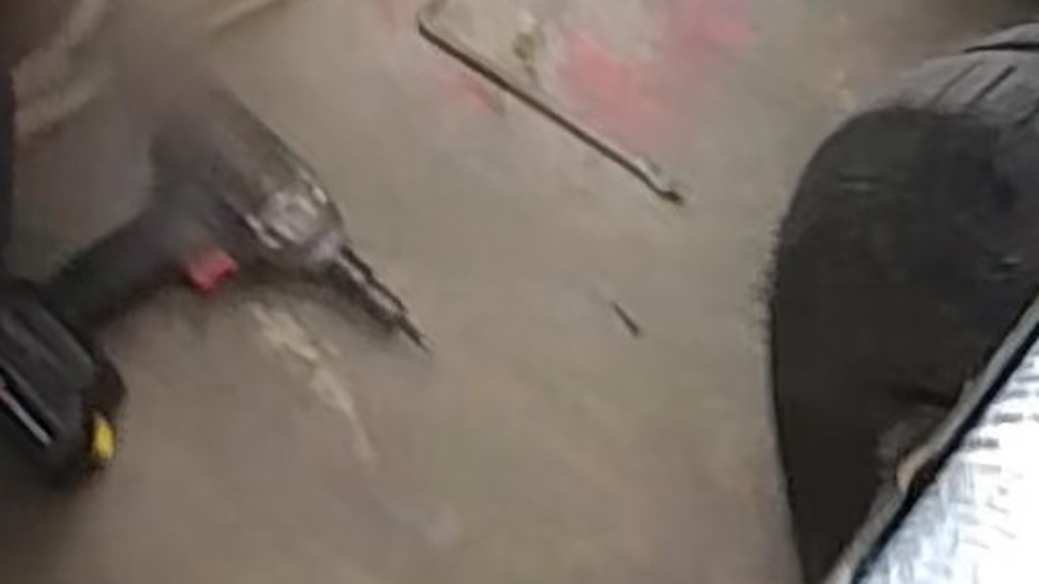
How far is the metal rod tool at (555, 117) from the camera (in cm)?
87.1
